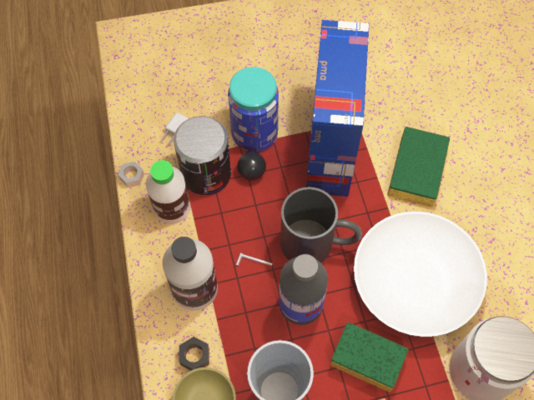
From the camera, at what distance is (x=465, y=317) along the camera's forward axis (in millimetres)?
1003

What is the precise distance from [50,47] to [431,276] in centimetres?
132.7

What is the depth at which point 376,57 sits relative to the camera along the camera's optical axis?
1226mm

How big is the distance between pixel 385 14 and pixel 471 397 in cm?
63.5

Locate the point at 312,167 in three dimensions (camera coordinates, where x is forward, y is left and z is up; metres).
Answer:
(1.045, -0.063, 0.045)

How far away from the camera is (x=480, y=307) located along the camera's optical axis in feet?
3.432

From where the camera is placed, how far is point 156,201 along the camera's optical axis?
3.405 ft

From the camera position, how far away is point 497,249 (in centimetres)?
108.3

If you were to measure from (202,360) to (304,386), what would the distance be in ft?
0.486

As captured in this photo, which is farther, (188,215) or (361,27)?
(188,215)

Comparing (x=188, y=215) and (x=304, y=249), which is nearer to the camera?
(x=304, y=249)

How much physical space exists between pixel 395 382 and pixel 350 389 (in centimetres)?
6.3

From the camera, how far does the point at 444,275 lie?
1061 millimetres

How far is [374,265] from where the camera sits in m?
1.060

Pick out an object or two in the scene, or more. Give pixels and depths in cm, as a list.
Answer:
- sponge (419, 167): 110.3 cm

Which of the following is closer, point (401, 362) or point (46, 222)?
point (401, 362)

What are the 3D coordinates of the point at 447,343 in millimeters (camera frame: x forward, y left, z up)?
(1025, -244, -194)

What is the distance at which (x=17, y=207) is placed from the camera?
70.68 inches
